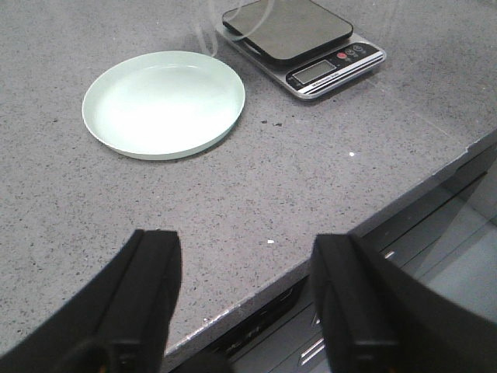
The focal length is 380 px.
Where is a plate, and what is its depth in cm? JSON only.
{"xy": [163, 105], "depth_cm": 45.5}
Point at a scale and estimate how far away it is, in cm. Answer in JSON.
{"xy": [307, 48], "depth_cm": 47.4}
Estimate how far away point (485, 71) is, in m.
0.50
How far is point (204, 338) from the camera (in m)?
0.30
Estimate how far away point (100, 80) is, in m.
0.46
